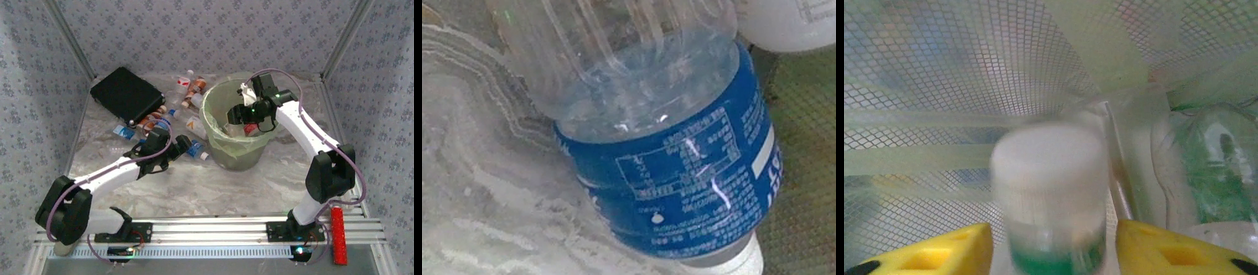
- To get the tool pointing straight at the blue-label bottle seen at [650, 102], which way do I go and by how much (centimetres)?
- right 0.9 cm, up 1.3 cm
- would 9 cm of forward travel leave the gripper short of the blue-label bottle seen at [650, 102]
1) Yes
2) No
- 2
